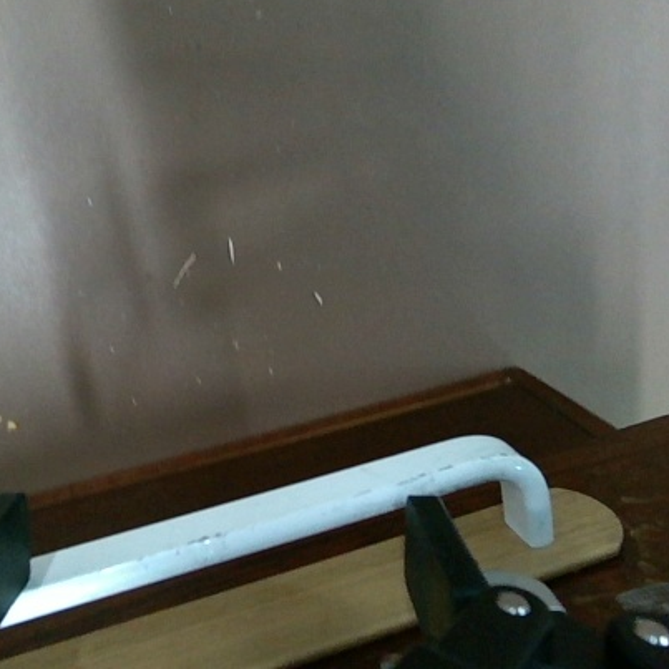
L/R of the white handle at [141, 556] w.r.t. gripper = left
